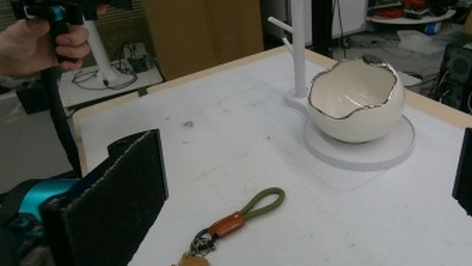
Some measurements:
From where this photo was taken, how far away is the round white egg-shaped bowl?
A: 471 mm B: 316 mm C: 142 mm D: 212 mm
A
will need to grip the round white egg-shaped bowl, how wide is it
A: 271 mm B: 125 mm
B
